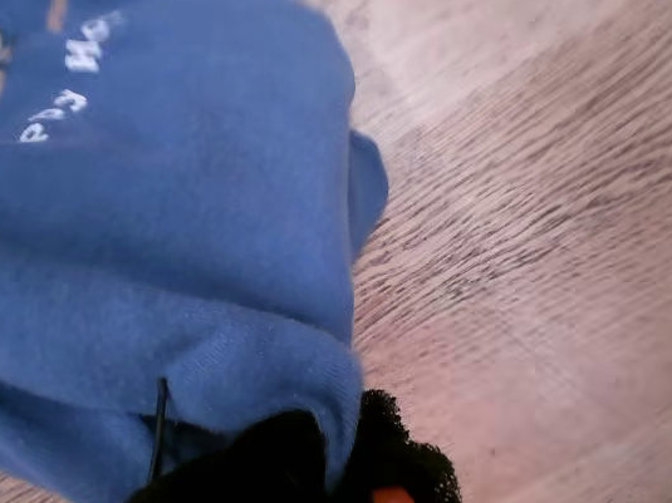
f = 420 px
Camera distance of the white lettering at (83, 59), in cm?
about 14.7 centimetres
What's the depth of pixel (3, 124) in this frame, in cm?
about 15.0 centimetres
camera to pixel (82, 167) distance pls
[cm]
about 14.3 centimetres
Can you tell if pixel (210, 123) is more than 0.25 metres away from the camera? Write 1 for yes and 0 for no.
0
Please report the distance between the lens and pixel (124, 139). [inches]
about 5.6 inches
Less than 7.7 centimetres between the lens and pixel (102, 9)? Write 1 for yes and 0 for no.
0
